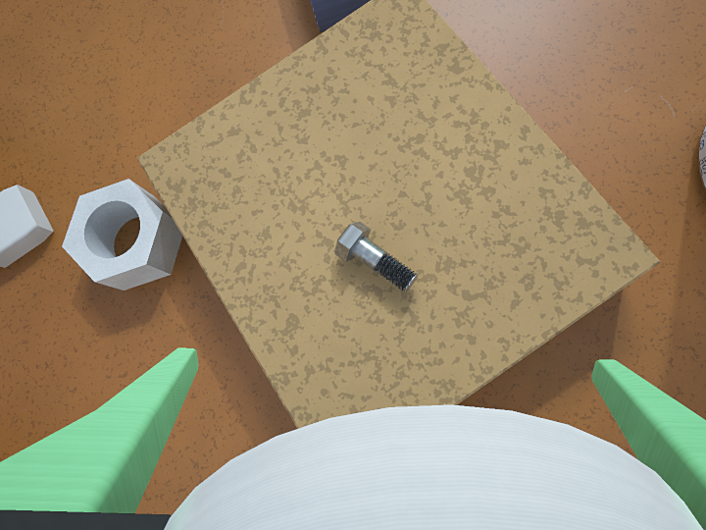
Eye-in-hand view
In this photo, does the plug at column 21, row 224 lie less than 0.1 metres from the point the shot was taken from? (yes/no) No
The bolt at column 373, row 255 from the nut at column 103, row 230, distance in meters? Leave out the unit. 0.126
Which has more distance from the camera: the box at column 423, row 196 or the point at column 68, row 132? point at column 68, row 132
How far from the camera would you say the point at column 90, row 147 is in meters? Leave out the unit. 0.233
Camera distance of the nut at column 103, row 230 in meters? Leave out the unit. 0.212
